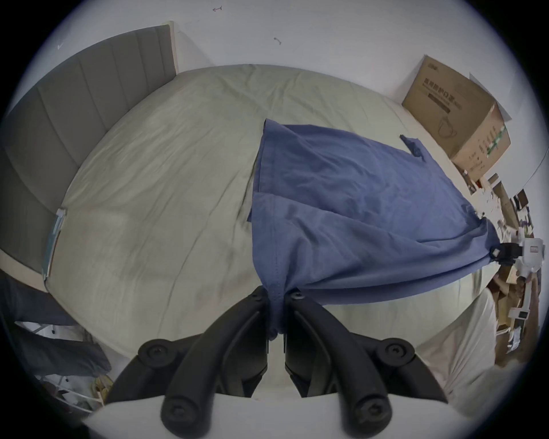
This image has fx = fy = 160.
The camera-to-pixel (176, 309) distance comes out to 138 millimeters.
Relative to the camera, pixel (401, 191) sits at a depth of 251 millimeters.
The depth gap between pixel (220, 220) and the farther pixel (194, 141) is 65 millimeters.
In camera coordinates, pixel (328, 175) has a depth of 232 millimeters.
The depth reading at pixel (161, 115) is 308 millimeters.
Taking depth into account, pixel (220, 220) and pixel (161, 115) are 389 millimeters apart.
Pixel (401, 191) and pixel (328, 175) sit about 166 millimeters from each other.
